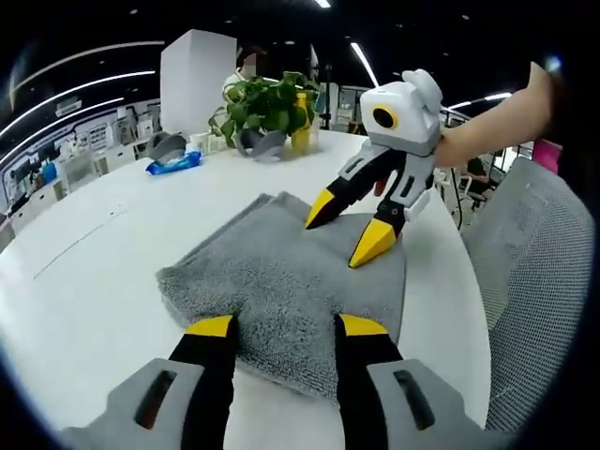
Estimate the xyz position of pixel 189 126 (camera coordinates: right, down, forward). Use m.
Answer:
(-1.594, -1.587, 2.495)

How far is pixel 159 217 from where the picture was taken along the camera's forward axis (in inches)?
10.32

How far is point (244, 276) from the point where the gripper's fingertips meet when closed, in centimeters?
3.8

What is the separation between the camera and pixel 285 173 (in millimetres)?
434

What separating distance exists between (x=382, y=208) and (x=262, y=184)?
265 millimetres

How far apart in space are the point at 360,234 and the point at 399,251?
45mm

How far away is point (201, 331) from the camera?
83 mm

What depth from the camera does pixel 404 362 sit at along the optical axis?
0.06 metres

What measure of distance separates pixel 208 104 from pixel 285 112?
118.04 inches

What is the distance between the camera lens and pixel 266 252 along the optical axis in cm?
15.7

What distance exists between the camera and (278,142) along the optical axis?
0.51 m

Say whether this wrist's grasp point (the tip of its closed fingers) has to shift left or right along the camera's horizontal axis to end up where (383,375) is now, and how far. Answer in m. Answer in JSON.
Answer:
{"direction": "right", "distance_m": 0.036}

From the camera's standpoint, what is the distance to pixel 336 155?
0.65 metres

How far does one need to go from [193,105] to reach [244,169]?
117.41 inches

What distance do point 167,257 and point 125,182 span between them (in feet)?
1.55

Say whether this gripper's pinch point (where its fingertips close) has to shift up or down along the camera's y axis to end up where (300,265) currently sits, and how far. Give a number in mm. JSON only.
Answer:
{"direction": "up", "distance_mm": 21}

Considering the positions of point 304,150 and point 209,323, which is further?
point 304,150

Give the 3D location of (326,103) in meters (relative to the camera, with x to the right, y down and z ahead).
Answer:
(0.333, -1.208, 1.635)

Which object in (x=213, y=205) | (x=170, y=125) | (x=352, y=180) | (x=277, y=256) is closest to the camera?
(x=277, y=256)

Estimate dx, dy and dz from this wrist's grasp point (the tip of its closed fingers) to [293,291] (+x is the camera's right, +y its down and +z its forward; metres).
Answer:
(0.004, -0.007, 0.008)

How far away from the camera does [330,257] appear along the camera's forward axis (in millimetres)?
165

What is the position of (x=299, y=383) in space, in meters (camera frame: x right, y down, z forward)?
(0.004, 0.083, 0.082)

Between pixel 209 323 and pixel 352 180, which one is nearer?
pixel 209 323

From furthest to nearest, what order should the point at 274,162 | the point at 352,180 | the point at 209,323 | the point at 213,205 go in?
the point at 274,162 > the point at 213,205 > the point at 352,180 > the point at 209,323

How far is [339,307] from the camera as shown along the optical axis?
0.410ft

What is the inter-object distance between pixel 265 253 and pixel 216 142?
0.60 metres

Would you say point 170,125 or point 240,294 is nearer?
point 240,294
